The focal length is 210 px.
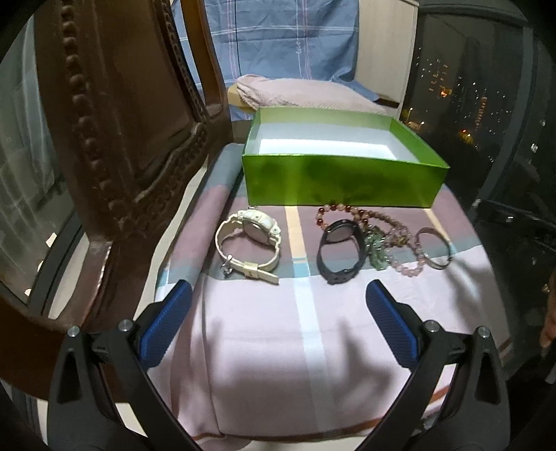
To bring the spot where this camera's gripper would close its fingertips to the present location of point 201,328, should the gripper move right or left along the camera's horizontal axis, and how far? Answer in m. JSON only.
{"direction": "left", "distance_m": 0.063}

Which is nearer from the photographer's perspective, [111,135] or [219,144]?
[111,135]

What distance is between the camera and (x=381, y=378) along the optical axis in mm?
122

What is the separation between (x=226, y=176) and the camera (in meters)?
0.26

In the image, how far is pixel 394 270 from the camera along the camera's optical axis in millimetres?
198

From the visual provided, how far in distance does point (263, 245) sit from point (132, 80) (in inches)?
7.95

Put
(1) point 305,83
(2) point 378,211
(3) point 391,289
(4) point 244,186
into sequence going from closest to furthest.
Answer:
(3) point 391,289
(2) point 378,211
(4) point 244,186
(1) point 305,83

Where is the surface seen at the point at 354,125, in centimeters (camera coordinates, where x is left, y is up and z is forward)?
(-15.4, 19.1, 37.6)

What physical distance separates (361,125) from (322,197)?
230 millimetres

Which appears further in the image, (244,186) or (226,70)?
(226,70)

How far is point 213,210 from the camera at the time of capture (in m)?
0.21

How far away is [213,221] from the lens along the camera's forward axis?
0.21 m

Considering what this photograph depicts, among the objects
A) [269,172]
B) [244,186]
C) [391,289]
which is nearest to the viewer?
[391,289]

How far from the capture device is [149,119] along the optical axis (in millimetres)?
138

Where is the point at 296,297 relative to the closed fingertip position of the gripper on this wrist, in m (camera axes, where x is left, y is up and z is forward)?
(-0.017, -0.034, 0.052)

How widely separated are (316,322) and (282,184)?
15.4 cm

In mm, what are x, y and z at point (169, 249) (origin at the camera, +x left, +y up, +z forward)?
(93, -24, 165)

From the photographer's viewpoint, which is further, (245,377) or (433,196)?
(433,196)

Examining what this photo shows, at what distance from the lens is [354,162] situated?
0.22 metres

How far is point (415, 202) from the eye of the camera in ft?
0.85

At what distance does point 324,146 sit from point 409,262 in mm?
267

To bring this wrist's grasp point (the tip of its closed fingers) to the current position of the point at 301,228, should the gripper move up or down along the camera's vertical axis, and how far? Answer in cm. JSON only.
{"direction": "up", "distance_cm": 2.6}

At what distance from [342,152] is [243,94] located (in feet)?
0.86

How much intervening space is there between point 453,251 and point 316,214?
198 mm

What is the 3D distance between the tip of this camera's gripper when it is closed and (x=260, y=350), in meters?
0.07

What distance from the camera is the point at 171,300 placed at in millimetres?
85

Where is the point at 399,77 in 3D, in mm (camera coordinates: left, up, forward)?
(-686, 808, 852)
